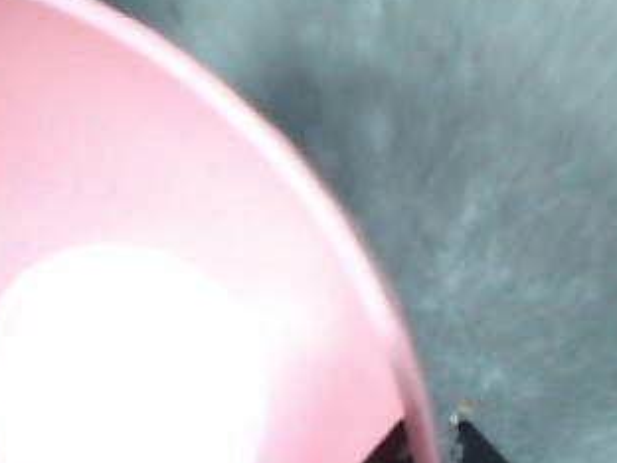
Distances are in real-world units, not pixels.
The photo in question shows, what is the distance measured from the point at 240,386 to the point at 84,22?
8.1 centimetres

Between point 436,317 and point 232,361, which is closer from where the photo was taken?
point 232,361

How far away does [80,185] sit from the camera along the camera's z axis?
17.1 cm

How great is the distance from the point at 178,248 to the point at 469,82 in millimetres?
120

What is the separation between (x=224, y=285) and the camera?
0.18 meters

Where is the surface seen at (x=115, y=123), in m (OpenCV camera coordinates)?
(-0.032, -0.018, 0.157)

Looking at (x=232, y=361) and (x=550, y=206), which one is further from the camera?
(x=550, y=206)

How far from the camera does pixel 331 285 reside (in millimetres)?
152

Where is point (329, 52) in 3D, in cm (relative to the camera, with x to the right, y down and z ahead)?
(0.6, -5.3, 26.9)

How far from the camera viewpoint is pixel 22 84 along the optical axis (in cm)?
15.3

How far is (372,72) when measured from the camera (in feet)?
0.88

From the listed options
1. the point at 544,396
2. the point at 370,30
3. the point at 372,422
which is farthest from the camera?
the point at 370,30

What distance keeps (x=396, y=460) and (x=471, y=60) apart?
0.570ft

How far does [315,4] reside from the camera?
0.27 metres

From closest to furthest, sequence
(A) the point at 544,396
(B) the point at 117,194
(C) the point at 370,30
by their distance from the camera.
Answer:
1. (B) the point at 117,194
2. (A) the point at 544,396
3. (C) the point at 370,30

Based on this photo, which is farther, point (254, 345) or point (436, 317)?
point (436, 317)

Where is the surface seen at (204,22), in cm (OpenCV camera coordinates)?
(-3.0, -6.2, 27.6)

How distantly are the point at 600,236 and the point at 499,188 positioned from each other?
3.2 centimetres

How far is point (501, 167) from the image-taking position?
25.7 cm

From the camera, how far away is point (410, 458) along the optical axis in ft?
0.37

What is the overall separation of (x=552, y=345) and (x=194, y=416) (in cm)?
11.3

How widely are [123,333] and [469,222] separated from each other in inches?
4.45

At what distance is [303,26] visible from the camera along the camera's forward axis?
27.1cm
